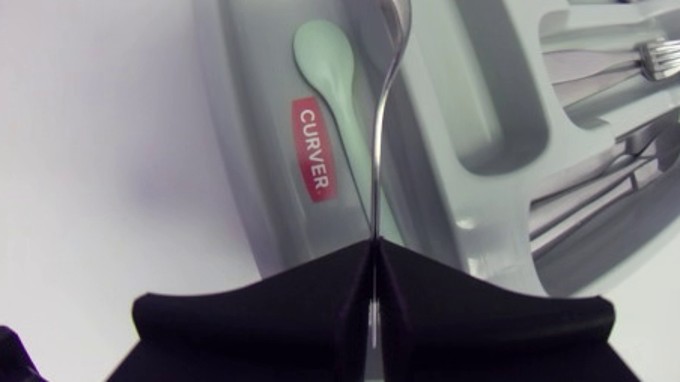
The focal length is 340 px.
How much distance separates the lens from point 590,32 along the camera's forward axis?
145 millimetres

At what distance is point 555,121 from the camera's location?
110 mm

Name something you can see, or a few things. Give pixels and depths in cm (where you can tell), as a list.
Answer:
- organizer (236, 100): 11.3 cm
- pale green spoon (321, 54): 13.8 cm
- metal spoon (391, 3)

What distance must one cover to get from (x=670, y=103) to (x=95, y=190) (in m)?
0.342

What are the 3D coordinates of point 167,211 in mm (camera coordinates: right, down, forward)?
(-77, 10, 139)

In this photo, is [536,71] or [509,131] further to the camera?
[509,131]

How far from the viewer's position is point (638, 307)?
172 millimetres

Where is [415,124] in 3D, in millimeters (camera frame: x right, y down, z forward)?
(26, -23, 113)

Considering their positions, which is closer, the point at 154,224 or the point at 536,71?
the point at 536,71

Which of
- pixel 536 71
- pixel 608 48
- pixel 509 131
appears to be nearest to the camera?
pixel 536 71

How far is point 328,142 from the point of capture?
14.2 cm

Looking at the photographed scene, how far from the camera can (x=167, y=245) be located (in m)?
0.139

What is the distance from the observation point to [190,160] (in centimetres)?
14.0

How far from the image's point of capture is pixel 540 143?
11.3 cm

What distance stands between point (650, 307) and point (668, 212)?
11.8cm

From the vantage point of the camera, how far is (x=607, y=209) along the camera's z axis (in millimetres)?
155

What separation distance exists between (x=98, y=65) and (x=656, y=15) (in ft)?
1.131

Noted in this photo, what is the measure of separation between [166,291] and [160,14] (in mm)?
131
